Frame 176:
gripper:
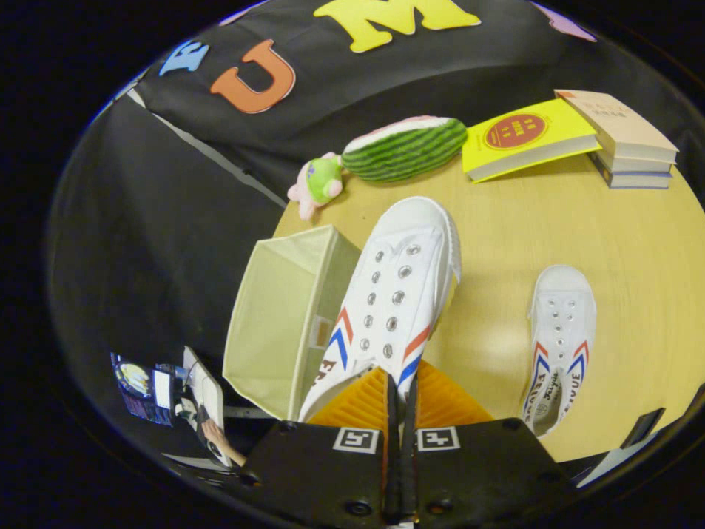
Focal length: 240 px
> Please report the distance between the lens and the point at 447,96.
Approximately 17.2 inches
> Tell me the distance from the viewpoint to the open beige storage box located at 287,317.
Approximately 17.7 inches
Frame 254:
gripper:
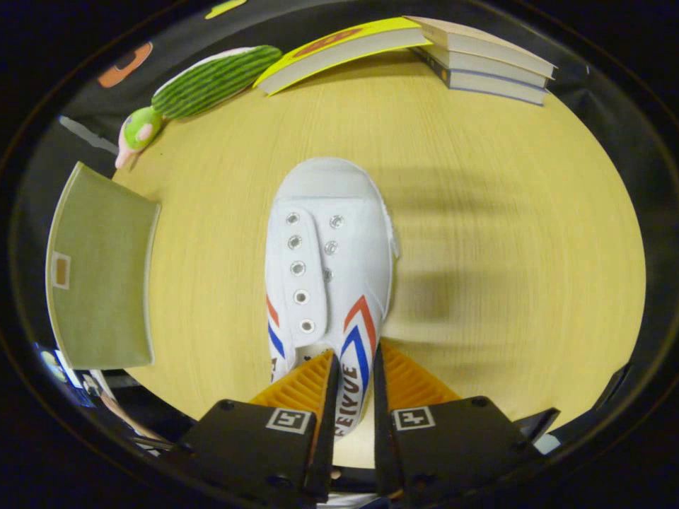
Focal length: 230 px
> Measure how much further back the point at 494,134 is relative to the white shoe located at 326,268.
Approximately 1.5 inches
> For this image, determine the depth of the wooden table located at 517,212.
Approximately 5.7 inches
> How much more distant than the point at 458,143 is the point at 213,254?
Approximately 1.2 inches
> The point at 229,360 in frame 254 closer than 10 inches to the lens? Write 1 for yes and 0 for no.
1
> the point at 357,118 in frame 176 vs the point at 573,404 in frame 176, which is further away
The point at 357,118 in frame 176
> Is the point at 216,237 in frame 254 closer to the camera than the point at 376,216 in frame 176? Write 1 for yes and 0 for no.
1
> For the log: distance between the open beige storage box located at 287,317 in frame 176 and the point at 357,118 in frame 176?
Approximately 25.5 inches
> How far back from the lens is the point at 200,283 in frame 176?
Approximately 36.2 inches
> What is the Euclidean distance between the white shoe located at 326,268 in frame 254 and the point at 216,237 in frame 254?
Approximately 5.8 inches
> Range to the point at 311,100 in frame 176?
Approximately 21.6 inches
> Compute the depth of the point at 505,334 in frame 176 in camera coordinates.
Approximately 9.6 inches
